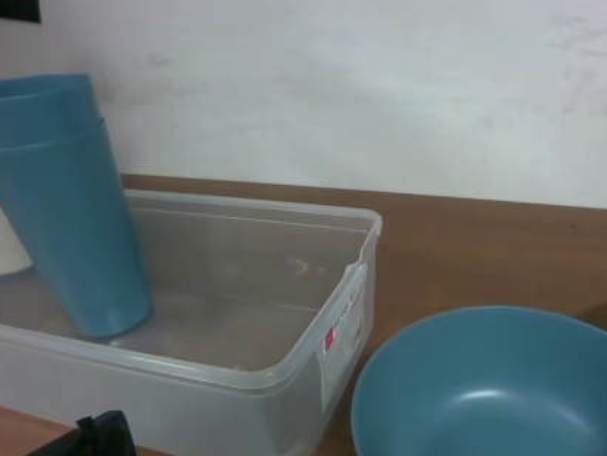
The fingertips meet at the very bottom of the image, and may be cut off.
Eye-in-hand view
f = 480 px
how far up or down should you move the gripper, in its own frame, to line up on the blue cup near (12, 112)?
up 1.3 inches

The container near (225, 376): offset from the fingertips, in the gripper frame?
left 2.6 inches, down 2.8 inches and forward 4.3 inches

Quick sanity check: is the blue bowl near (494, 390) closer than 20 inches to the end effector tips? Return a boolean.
true

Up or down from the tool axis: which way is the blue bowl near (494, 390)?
down

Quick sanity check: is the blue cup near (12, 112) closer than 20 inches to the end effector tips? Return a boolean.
true

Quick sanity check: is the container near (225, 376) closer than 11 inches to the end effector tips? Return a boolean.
true

